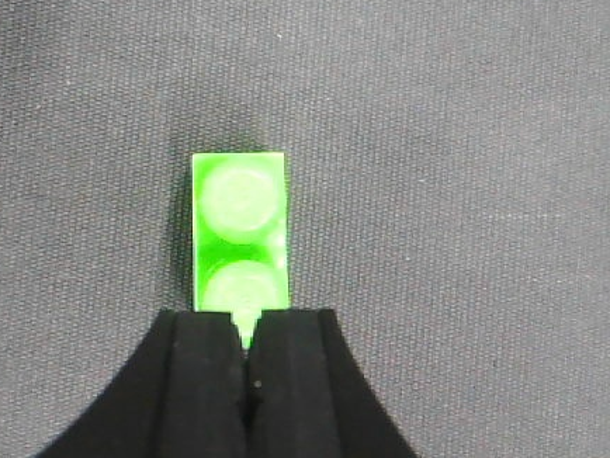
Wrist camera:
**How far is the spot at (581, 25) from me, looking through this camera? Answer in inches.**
10.5in

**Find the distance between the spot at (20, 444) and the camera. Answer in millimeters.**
241mm

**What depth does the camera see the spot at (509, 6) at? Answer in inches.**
10.3in

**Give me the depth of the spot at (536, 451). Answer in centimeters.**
27.2cm

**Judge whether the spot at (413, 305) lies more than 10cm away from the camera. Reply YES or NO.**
YES

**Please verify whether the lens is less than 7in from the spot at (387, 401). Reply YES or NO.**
NO

